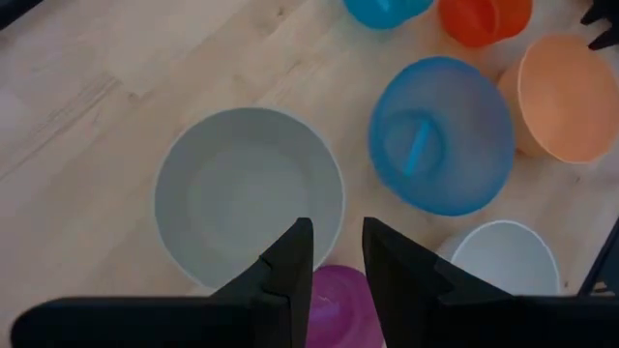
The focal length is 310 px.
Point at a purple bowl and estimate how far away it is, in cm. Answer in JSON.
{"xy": [344, 325], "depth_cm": 34.9}
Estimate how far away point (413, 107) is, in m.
0.39
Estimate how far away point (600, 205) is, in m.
0.47
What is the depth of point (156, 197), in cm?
25.2
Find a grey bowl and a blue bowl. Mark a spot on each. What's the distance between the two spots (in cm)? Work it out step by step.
Grey bowl: pixel (250, 177), depth ≈ 34.0 cm
Blue bowl: pixel (441, 141), depth ≈ 39.9 cm
Gap across the image ≈ 23.7 cm
Depth gap = 39.9 - 34.0 = 5.9 cm
Straight-line distance = √(gap across the image² + depth gap²) = √(23.7² + 5.9²) = 24.4 cm
